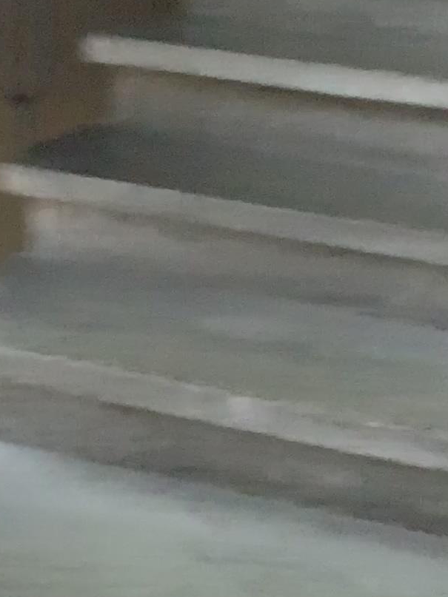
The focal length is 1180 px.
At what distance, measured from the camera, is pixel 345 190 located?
1.85 meters

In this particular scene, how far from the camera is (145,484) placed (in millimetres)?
1574

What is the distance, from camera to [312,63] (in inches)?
79.4

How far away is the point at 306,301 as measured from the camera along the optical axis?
5.77 ft

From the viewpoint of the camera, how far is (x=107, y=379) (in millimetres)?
1521

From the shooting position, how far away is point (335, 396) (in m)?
1.51

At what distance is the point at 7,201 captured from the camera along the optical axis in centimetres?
245

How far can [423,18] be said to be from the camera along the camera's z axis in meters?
2.18

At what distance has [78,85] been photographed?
273 cm
